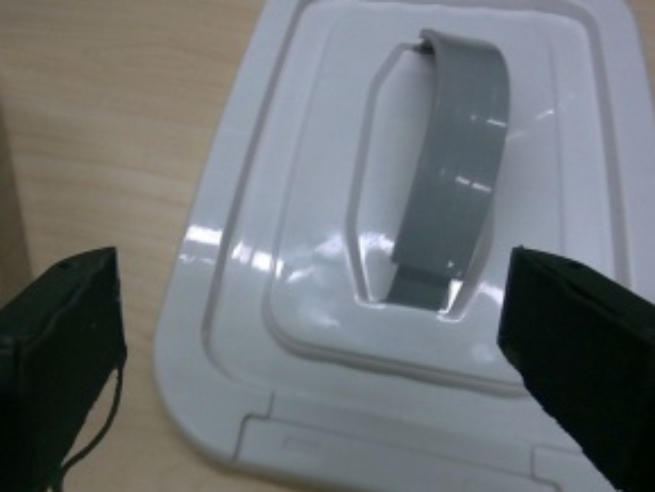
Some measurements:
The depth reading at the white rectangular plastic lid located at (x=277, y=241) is 19.3 cm.
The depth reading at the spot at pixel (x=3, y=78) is 23.6 cm.
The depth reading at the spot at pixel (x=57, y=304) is 7.0 cm.
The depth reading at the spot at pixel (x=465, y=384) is 17.0 cm.
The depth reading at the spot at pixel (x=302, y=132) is 21.9 cm.
